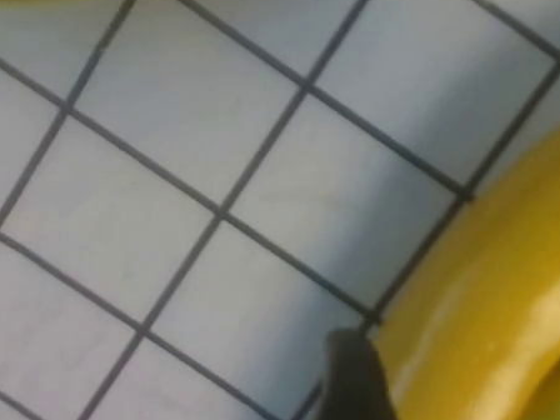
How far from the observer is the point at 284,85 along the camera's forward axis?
187 millimetres

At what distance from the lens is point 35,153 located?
7.52 inches

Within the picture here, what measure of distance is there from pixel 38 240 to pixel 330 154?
79 mm

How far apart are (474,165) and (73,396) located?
0.399ft

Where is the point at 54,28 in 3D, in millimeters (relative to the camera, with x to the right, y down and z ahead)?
(-56, -45, 186)

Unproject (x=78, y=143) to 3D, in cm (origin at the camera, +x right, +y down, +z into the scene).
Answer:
(-5.2, -1.7, 19.0)

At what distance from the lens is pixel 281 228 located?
19.2 cm

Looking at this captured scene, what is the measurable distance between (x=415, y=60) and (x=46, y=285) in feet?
0.362

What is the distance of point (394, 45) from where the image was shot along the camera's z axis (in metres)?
0.186

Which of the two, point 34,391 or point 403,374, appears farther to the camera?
point 34,391

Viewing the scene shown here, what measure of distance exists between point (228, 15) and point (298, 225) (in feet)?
0.179

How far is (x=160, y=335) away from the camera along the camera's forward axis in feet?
0.650

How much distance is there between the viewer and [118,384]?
200 mm

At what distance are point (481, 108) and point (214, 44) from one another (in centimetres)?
6.7

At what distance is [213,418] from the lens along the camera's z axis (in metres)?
0.201

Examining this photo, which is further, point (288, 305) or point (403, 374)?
point (288, 305)

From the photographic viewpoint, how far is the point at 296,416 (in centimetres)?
20.2

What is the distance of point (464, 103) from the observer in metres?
0.188

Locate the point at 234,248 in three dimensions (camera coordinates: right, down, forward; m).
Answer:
(-0.012, 0.010, 0.194)

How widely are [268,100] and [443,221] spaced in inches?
2.12
